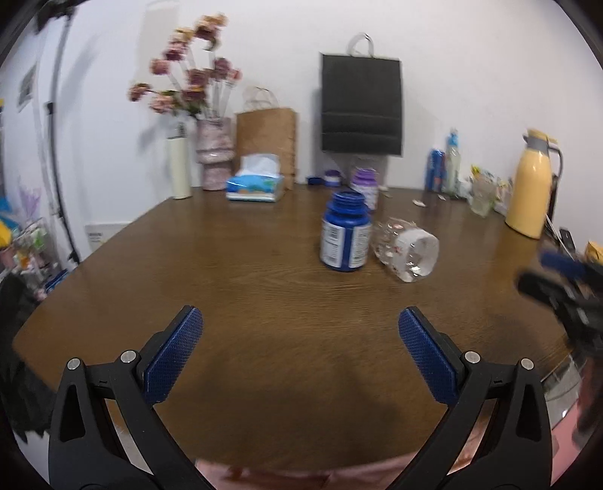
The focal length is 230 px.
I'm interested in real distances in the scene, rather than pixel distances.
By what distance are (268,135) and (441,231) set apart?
1.860 feet

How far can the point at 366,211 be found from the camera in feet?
0.944

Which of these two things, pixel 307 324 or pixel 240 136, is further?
pixel 240 136

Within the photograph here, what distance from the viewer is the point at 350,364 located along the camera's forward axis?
0.181 m

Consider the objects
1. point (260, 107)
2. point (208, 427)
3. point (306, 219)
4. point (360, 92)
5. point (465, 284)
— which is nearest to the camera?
point (208, 427)

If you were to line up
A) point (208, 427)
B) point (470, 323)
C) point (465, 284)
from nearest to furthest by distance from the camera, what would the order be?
point (208, 427), point (470, 323), point (465, 284)

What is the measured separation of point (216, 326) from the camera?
219mm

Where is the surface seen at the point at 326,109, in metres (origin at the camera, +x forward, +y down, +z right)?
(0.607, -0.389, 0.080)

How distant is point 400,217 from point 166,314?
50.4 centimetres

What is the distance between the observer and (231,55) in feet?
1.967

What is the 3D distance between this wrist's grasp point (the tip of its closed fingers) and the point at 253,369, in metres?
0.097

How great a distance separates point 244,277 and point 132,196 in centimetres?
89.3

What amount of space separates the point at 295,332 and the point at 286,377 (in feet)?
0.175

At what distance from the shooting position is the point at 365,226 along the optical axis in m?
0.286

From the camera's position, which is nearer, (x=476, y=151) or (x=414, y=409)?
(x=414, y=409)

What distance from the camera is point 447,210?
58.0 cm

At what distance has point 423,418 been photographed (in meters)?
0.122

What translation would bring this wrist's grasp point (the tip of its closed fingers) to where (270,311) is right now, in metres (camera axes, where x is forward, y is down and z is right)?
(0.114, 0.042, -0.032)

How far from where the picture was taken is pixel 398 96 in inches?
21.99

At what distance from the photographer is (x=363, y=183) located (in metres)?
0.503

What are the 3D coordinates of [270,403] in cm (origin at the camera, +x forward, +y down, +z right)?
(14.7, 12.5, -2.3)

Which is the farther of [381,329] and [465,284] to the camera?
[465,284]

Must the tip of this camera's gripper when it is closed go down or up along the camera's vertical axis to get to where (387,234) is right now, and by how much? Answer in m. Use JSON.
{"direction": "up", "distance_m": 0.043}

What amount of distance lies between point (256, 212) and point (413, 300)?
38.8 centimetres

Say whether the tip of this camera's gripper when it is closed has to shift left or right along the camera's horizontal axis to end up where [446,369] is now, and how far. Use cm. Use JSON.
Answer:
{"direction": "right", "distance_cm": 5.1}

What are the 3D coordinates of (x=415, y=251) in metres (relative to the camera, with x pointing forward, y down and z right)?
(0.279, 0.014, 0.151)

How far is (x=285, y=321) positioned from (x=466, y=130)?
100.2 cm
